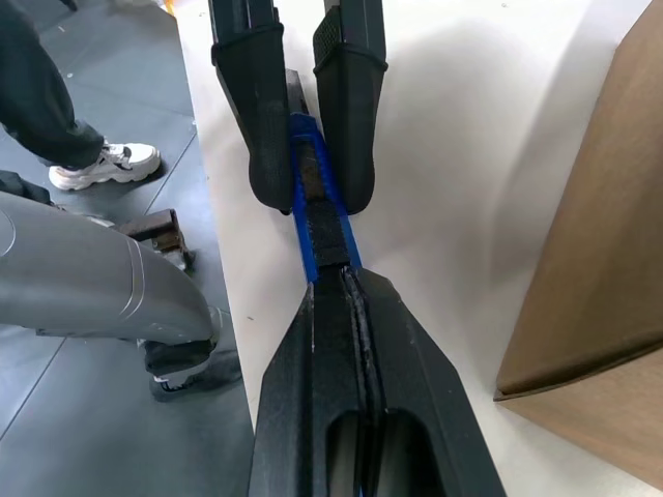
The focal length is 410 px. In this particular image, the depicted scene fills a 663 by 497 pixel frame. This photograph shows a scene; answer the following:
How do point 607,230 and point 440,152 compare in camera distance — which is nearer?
point 607,230

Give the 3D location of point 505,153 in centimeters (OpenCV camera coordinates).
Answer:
(6.0, -3.2, 13.5)

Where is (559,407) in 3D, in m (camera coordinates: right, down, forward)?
(0.049, 0.033, 0.083)

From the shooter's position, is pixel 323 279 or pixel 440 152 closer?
pixel 323 279

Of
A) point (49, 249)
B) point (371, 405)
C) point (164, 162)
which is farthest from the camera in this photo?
point (164, 162)

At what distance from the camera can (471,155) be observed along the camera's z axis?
0.442 feet

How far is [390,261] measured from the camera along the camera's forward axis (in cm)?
11.7

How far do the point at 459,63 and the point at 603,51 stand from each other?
0.186 feet

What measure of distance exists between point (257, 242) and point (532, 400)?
8.1 centimetres

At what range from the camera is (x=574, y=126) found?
0.459ft

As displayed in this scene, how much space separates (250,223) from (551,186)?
3.77 inches

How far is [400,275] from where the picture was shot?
11.5cm

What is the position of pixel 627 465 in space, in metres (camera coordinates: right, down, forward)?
(0.069, 0.049, 0.091)

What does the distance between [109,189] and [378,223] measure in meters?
1.058

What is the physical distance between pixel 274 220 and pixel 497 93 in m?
0.095

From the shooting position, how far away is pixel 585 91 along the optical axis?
14.7 centimetres

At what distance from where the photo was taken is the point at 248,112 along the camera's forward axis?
0.340ft

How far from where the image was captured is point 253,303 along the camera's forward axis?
11.3 cm

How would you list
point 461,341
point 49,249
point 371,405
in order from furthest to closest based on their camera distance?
1. point 49,249
2. point 461,341
3. point 371,405

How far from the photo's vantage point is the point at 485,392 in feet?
0.337

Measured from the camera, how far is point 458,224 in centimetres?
12.3

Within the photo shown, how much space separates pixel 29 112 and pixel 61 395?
1.809 feet

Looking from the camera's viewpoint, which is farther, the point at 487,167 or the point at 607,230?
the point at 487,167
